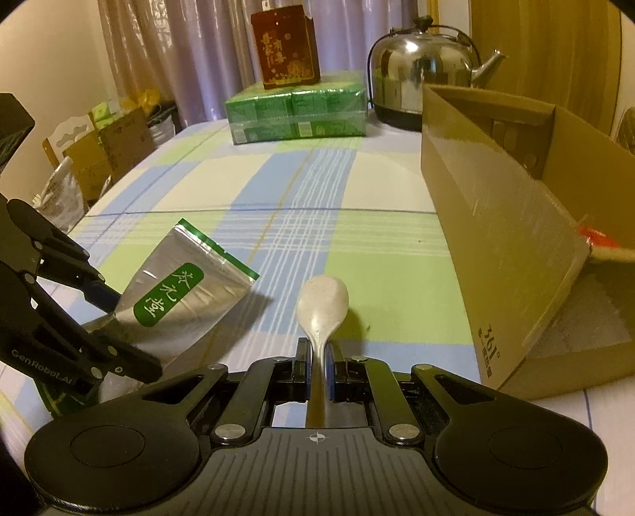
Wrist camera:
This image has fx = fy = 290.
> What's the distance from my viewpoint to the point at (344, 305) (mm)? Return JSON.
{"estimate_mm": 164}
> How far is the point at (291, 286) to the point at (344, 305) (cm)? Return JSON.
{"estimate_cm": 10.1}
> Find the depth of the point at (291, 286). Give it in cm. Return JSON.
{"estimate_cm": 25.8}
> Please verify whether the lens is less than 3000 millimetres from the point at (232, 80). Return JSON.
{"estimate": true}
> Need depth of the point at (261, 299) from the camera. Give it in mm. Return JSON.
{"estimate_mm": 251}
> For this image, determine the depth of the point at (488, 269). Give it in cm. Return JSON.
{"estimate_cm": 16.7}
